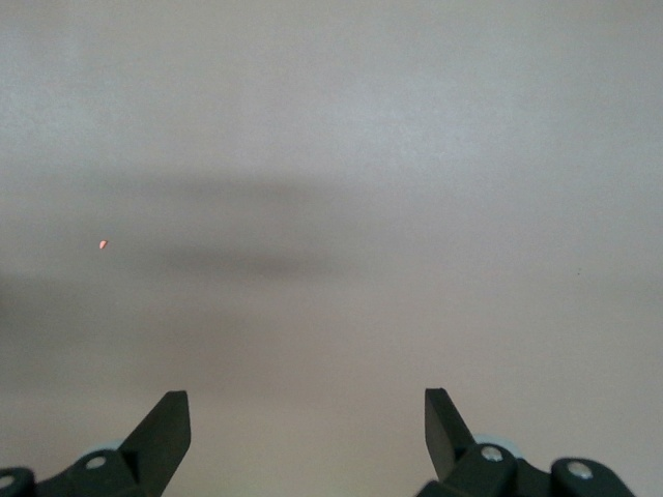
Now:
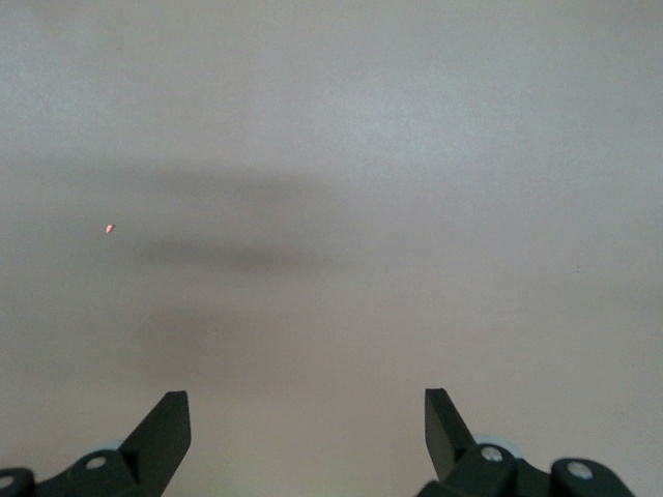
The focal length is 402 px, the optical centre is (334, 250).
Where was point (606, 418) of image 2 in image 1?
[613, 421]
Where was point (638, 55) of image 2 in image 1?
[631, 50]
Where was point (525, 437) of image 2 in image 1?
[530, 442]
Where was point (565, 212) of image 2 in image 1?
[562, 213]
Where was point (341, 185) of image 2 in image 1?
[332, 193]
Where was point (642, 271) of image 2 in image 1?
[645, 271]
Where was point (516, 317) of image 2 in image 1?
[516, 321]
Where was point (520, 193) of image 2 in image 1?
[515, 195]
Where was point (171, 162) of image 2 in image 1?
[162, 175]
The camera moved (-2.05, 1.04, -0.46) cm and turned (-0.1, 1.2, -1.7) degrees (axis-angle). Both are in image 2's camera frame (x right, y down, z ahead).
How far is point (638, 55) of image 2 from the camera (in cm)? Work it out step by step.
Same point in image 1: (631, 50)
Lens distortion: small
With the camera's turn undone = (631, 50) rotated by (0.1, -1.2, 1.7) degrees = (624, 61)
Disparity in x = 624 - 638 = -14 px
Pixels from centre = 624 - 334 = 290 px
Depth = (focal length * move right - pixels from centre * move ahead) / disparity = (402 * (-2.05) - 290 * (-0.46)) / (-14) = (-824.1 - (-133.4)) / (-14) = -690.7 / (-14) = 49.3 cm
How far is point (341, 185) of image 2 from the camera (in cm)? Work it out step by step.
Same point in image 1: (332, 193)
Lens distortion: small
With the camera's turn undone = (332, 193) rotated by (0.1, -1.2, 1.7) degrees = (325, 192)
Disparity in x = 325 - 341 = -16 px
Pixels from centre = 325 - 334 = -9 px
Depth = (focal length * move right - pixels from centre * move ahead) / disparity = (402 * (-2.05) - (-9) * (-0.46)) / (-16) = (-824.1 - 4.14) / (-16) = -828.24 / (-16) = 51.8 cm
